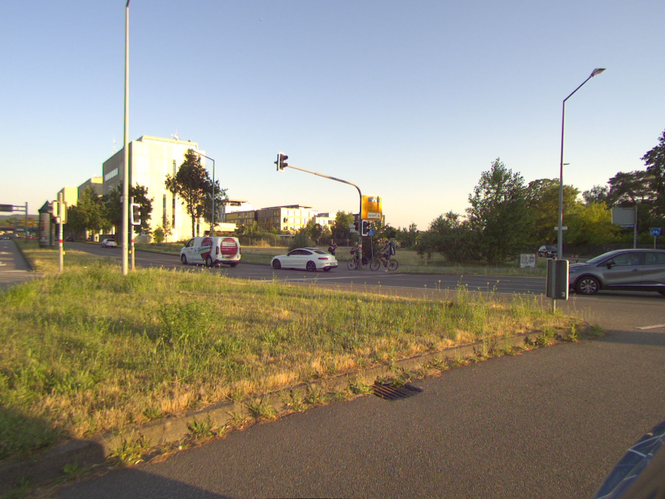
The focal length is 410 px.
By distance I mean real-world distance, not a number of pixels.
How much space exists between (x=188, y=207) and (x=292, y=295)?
3523cm

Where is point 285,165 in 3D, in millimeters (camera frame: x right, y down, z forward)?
(-2473, -4265, 21628)

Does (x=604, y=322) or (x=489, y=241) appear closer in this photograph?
(x=604, y=322)

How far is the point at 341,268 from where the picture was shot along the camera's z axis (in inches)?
1091

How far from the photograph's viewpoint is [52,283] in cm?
1127

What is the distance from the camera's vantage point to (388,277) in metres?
20.0

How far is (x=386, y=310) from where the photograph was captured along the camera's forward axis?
7886 mm

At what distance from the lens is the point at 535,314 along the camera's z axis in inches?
312

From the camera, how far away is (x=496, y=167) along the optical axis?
31.5 meters

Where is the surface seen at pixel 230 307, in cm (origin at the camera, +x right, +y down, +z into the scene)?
(-200, 109, 795)

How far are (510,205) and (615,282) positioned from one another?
19139mm

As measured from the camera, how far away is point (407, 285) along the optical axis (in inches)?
620

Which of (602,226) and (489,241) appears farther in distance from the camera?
(602,226)

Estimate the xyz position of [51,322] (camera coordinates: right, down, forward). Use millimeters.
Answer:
(-4277, 1064, 6057)

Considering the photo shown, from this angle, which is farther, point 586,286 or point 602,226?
point 602,226

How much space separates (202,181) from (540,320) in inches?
1591

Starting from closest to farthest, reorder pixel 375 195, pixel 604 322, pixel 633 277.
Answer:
1. pixel 604 322
2. pixel 633 277
3. pixel 375 195

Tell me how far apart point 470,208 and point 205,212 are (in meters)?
26.0

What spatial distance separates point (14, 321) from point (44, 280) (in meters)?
6.51

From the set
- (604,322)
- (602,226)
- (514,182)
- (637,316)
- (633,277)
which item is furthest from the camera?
(602,226)

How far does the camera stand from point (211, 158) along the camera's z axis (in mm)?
40604

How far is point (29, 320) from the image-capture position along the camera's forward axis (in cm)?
623

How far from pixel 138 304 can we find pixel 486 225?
29387 millimetres
